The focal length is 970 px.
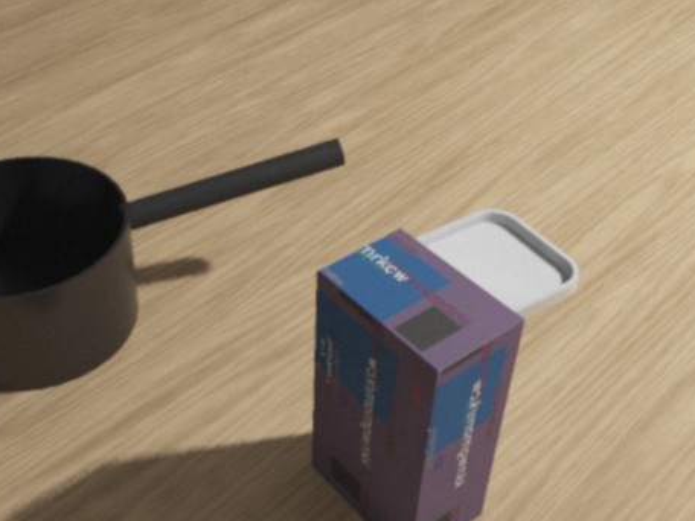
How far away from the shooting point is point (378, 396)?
54.8cm

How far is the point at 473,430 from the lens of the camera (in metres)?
0.557

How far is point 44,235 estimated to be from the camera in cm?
80.8

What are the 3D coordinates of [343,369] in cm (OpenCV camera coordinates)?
(-0.3, 6.3, 56.7)

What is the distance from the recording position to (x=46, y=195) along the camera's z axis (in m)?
0.782

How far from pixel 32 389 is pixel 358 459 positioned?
10.20 inches

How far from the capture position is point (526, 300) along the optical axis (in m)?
0.791

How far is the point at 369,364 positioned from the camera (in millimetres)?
541

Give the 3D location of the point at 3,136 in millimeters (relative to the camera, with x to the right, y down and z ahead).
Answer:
(-344, -125, 948)

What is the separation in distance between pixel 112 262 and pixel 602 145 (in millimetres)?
518

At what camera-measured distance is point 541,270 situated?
820 millimetres

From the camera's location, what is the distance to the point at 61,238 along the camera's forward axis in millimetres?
810

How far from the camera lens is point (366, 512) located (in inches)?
24.48

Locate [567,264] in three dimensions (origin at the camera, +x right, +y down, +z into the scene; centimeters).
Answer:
(18.0, 0.3, 81.6)
